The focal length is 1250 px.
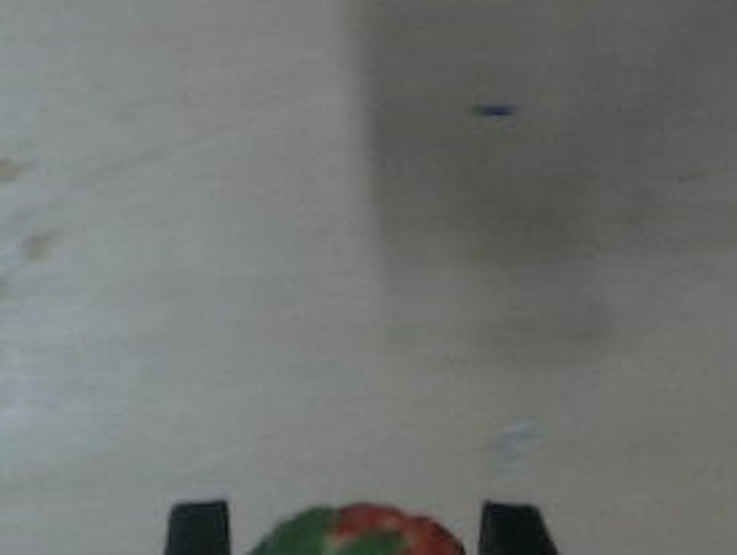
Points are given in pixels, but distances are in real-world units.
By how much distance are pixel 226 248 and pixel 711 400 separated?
0.295 feet

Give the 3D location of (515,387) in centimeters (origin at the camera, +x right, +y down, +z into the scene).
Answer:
(2.6, 1.9, 22.5)

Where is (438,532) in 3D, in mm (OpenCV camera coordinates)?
(8, 30, 151)

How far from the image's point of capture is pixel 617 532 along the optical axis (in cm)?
23.7

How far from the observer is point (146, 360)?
218mm

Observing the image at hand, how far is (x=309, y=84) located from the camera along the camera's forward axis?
0.669ft

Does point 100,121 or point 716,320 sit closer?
point 100,121

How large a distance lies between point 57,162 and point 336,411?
6.6cm

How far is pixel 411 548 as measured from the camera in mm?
146

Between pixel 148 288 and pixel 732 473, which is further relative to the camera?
pixel 732 473

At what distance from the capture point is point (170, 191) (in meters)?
0.208

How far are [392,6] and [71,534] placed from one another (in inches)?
4.37

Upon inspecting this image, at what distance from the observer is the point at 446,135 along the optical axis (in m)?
0.209

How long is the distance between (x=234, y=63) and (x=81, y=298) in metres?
0.049

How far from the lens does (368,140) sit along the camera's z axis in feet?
0.683

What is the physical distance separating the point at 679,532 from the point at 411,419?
5.4 centimetres

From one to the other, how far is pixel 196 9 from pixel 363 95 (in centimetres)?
3.1

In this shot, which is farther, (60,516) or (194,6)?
(60,516)

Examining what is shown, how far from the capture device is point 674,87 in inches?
8.24

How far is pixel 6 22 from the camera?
19.6 cm

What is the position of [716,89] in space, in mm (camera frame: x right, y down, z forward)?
(58, -31, 210)
